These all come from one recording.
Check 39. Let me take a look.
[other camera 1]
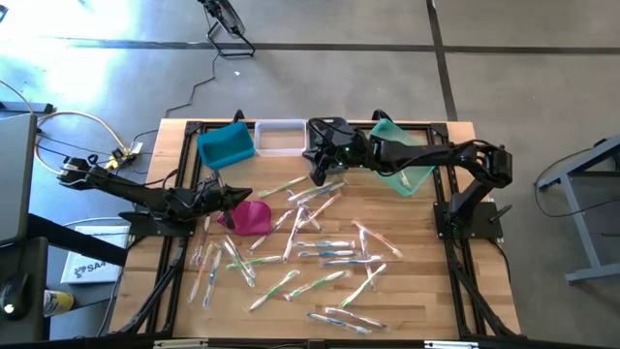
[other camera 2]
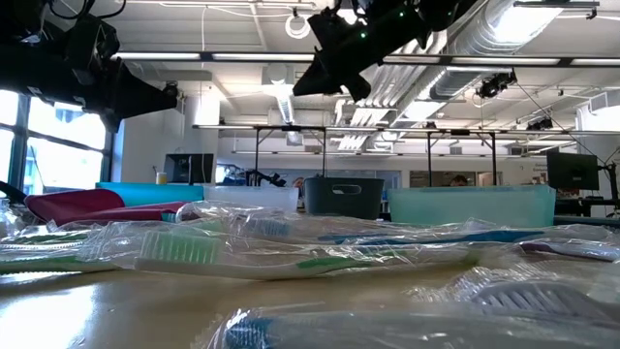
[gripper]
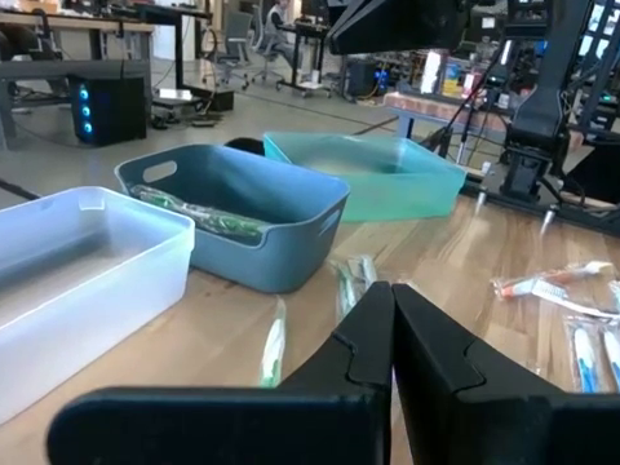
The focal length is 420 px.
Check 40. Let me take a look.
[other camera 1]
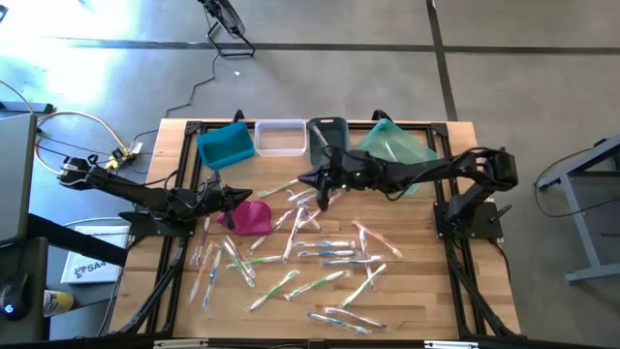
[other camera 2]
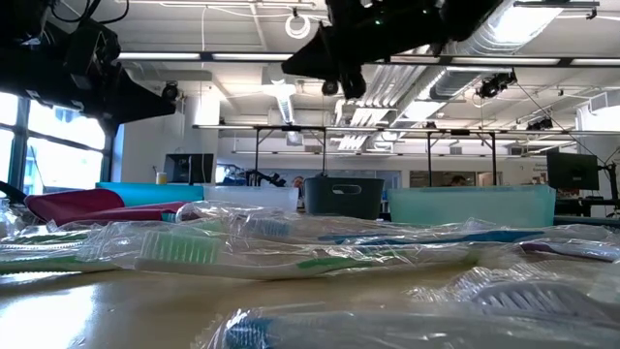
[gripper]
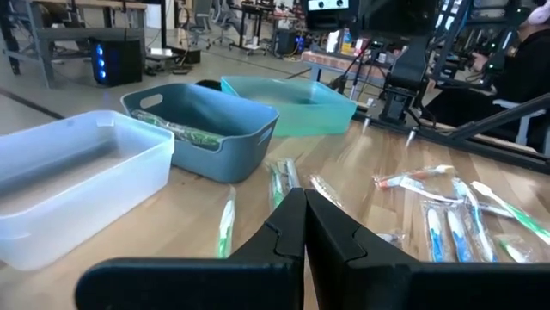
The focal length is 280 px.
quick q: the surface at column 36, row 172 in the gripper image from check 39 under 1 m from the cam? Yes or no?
No.
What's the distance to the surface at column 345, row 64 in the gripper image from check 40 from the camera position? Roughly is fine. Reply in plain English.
Approximately 1.7 m.
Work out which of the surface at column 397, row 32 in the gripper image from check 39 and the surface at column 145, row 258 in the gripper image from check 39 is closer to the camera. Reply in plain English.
It looks like the surface at column 397, row 32 in the gripper image from check 39 is nearer.
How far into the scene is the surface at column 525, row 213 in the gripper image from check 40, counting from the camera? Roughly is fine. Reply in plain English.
About 0.4 m from the camera.
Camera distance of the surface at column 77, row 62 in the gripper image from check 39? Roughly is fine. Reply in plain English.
Looks like 3.4 m.
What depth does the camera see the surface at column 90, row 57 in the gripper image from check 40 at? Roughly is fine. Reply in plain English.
3.3 m.
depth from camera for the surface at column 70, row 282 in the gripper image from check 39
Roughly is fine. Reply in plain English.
The camera is 0.4 m from the surface at column 70, row 282 in the gripper image from check 39.
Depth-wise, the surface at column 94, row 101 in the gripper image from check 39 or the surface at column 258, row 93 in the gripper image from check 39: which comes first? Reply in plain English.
The surface at column 94, row 101 in the gripper image from check 39, I think.
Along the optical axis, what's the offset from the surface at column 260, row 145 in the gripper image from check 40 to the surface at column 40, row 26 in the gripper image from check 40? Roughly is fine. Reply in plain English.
Around 2.5 m deeper.
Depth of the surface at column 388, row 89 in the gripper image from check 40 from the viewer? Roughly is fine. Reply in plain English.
0.7 m, roughly.
